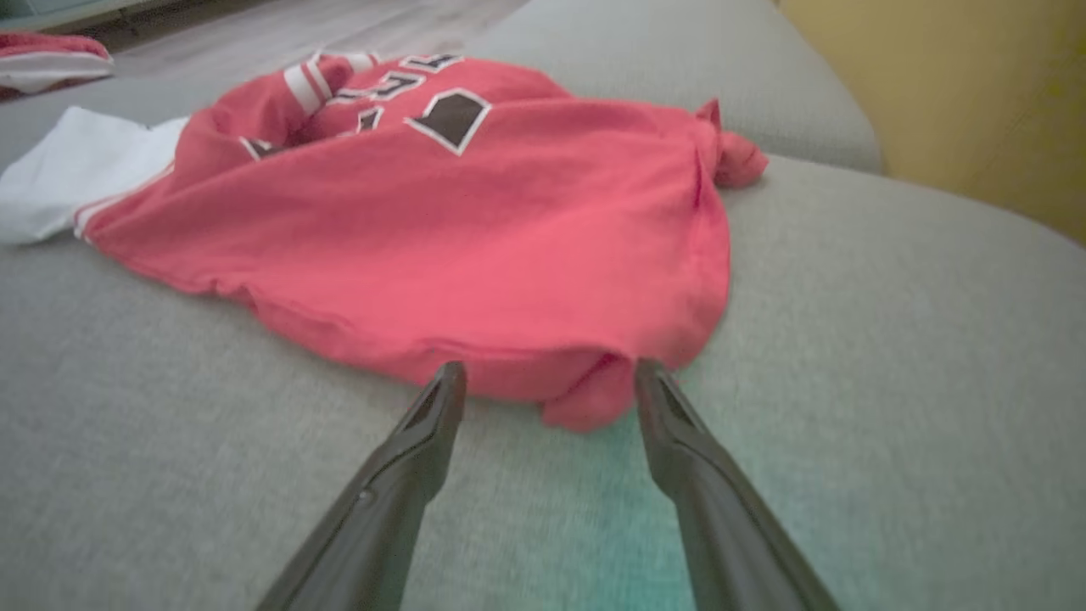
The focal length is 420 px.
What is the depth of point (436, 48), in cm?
168.4
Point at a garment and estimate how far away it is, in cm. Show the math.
Pixel: (439, 213)
Edge pixels: (183, 131), (727, 291)
Span in pixels = sqrt((727 - 183)^2 + (291 - 131)^2) = 567 px
Physical span: about 24.0 cm
Depth = focal length * physical span / span in pixels = 420 * 24.0 / 567 = 17.8 cm
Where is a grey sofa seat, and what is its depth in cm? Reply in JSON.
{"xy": [676, 52], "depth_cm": 50.9}
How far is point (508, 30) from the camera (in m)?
0.579
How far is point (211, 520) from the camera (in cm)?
11.5
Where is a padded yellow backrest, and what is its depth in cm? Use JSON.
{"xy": [960, 69], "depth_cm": 39.4}
